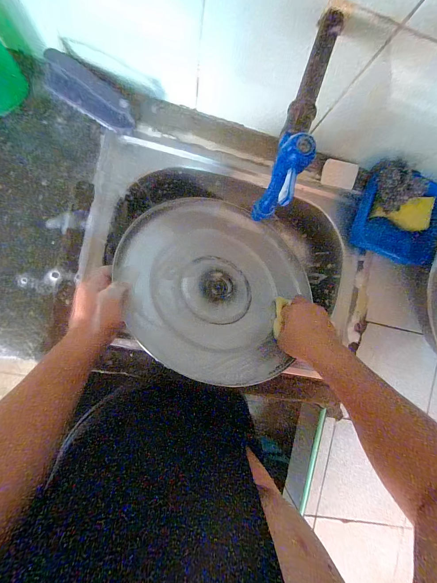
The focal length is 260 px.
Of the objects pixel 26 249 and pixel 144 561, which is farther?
pixel 26 249

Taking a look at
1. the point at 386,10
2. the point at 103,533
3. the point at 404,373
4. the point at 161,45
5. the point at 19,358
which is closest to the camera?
the point at 386,10

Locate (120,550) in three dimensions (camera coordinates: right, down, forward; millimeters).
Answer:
(-124, 326, 333)

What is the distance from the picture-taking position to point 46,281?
0.431 m

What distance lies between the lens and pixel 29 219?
43.2 centimetres

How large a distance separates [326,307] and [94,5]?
0.596m

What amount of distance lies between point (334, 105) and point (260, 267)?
317mm

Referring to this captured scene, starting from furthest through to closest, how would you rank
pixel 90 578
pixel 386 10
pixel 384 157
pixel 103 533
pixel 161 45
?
pixel 384 157 → pixel 161 45 → pixel 103 533 → pixel 90 578 → pixel 386 10

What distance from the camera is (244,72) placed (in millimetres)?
364

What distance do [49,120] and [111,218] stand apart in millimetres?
181

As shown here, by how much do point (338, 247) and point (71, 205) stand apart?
50.8 centimetres

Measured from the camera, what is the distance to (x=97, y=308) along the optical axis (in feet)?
1.253

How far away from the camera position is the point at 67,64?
1.280 feet

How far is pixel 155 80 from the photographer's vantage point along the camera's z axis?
1.399 ft

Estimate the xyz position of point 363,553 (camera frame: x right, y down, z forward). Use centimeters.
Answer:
(27.7, 50.1, 50.6)

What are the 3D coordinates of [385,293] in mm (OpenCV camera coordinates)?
(338, 3, 534)

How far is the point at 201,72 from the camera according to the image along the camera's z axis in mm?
389

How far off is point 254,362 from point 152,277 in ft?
0.816

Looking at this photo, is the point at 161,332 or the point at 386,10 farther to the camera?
the point at 161,332

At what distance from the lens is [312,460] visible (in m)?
0.530

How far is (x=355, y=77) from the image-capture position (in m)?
0.334

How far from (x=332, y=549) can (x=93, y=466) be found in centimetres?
50.2

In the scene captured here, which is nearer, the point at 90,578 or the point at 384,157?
the point at 90,578
